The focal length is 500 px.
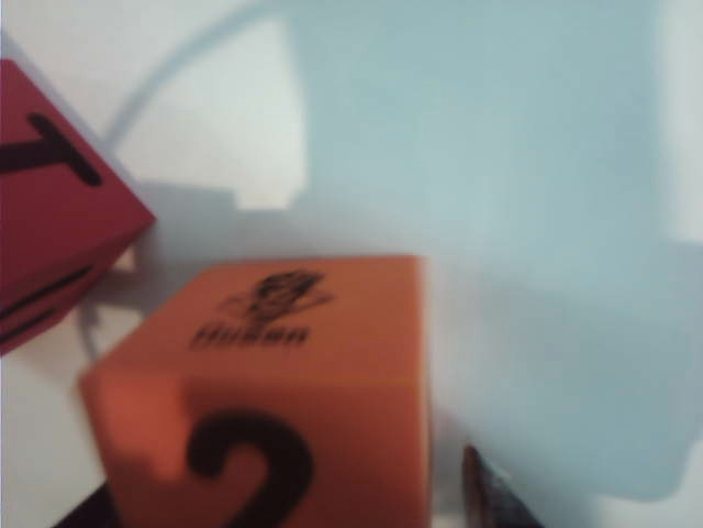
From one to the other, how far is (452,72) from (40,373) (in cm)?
14.5

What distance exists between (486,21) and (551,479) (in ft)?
0.34

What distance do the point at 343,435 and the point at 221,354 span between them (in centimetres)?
2.2

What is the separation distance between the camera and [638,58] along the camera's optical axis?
0.286 ft

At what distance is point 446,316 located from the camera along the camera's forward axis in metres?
0.11

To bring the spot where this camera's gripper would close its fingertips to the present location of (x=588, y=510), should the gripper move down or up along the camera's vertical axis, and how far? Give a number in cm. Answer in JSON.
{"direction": "down", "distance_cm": 2.2}

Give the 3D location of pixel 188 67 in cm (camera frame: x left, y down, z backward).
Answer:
(3.6, -4.2, -10.8)

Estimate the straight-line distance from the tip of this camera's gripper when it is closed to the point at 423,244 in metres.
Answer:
0.05

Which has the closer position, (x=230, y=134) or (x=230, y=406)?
(x=230, y=406)

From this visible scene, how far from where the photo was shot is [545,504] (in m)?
0.12

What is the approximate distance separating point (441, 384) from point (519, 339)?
0.071 ft

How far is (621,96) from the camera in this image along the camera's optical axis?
0.09m

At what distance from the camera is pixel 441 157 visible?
0.331ft

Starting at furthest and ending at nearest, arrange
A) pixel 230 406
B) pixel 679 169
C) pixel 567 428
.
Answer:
1. pixel 567 428
2. pixel 679 169
3. pixel 230 406

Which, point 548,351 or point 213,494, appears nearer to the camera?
point 213,494

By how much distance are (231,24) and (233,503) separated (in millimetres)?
89

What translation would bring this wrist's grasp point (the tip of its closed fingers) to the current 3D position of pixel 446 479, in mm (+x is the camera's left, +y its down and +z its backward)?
(-31, 18, -32)

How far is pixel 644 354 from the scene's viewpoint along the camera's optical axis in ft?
0.34

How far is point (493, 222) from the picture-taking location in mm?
103

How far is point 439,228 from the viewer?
10.6 centimetres

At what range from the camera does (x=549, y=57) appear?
0.09 m

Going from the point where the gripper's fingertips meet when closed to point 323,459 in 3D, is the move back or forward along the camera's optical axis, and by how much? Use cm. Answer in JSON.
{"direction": "back", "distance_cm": 2.5}

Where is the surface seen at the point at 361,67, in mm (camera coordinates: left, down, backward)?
(-1, -38, -99)

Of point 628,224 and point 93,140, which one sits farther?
point 93,140

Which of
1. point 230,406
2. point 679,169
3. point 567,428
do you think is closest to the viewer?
point 230,406

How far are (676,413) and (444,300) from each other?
0.05m

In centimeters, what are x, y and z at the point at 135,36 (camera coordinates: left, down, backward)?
(4.8, -4.9, -10.8)
